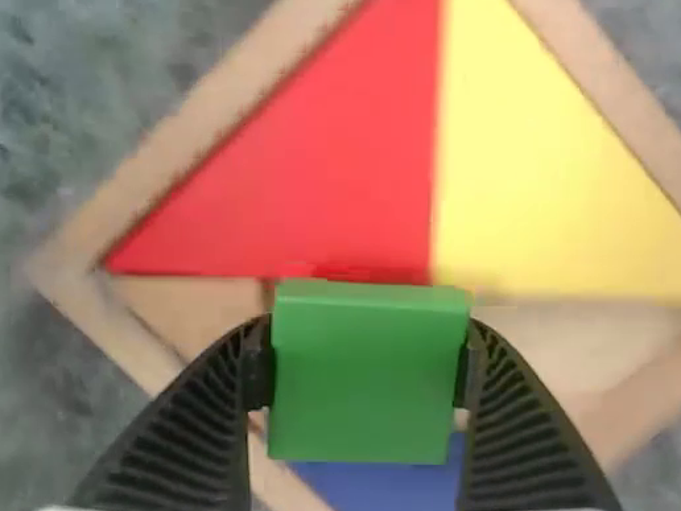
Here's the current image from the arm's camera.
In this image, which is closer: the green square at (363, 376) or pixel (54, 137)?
the green square at (363, 376)
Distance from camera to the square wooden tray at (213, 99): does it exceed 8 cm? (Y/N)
Y
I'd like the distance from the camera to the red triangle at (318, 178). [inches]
4.9 in
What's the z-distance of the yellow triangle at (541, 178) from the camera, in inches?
4.9 in
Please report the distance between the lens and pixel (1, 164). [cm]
13.4 cm
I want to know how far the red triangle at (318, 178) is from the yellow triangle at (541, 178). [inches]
1.9 in
